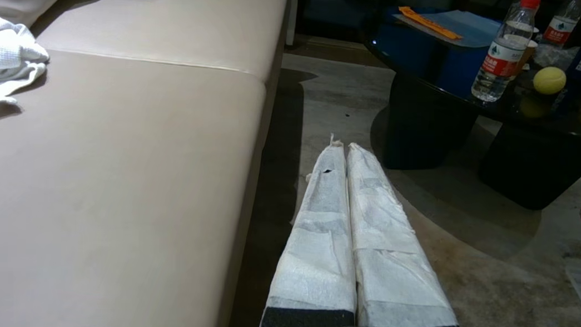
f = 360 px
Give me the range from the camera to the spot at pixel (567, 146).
100.7 centimetres
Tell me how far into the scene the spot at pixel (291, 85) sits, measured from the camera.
170.2 centimetres
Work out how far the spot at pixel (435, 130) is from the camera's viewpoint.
115.3 centimetres
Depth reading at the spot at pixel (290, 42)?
208.4 centimetres
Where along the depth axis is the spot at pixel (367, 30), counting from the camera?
107.7 centimetres
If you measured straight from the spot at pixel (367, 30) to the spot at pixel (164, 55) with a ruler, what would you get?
60.1 centimetres
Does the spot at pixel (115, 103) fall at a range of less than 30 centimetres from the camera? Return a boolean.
false
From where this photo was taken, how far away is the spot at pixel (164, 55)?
78.4 centimetres
